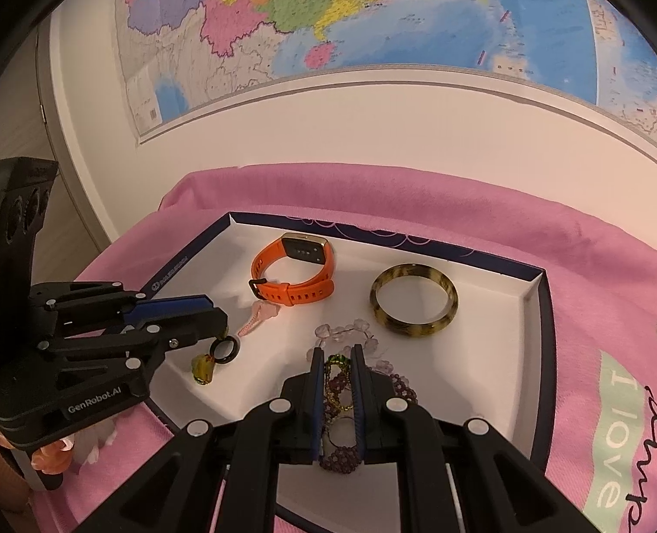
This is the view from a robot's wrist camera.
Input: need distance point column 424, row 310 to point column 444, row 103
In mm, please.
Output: 192
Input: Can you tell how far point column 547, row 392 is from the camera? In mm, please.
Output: 87
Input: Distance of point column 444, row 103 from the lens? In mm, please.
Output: 198
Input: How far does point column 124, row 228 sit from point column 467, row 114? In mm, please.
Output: 1222
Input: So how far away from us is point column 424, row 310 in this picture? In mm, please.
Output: 170
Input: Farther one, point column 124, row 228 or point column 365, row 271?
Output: point column 124, row 228
